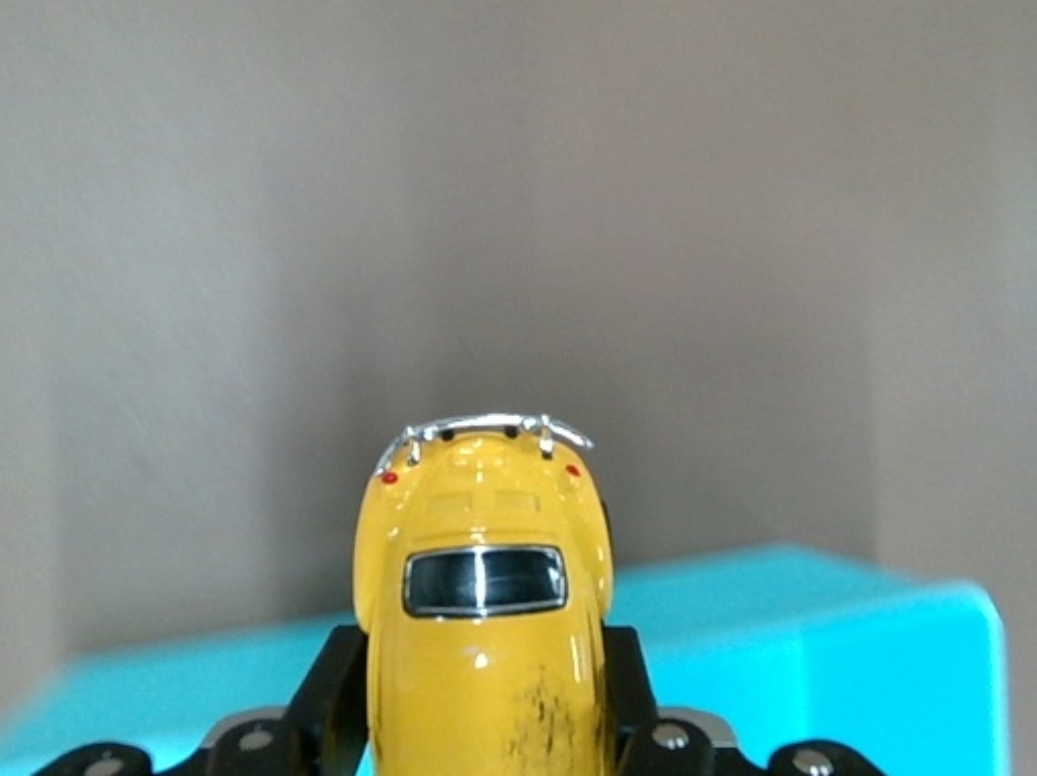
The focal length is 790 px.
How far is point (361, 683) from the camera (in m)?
0.151
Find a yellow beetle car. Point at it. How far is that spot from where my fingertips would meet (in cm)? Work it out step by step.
Where the fingertips would meet: at (482, 667), depth ≈ 16.4 cm
Yellow beetle car: at (481, 544), depth ≈ 12.3 cm
Ahead = object depth − fingertip depth = 12.3 − 16.4 = -4.1 cm
Right of the fingertips ≈ 0.3 cm
Down from the fingertips ≈ -3.5 cm
Straight-line distance = √(ahead² + right² + down²) = √((-4.1)² + 0.3² + (-3.5)²) = 5.4 cm
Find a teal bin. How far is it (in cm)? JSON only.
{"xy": [913, 675], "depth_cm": 29.3}
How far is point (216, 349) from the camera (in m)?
0.282
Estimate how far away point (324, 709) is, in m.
0.128
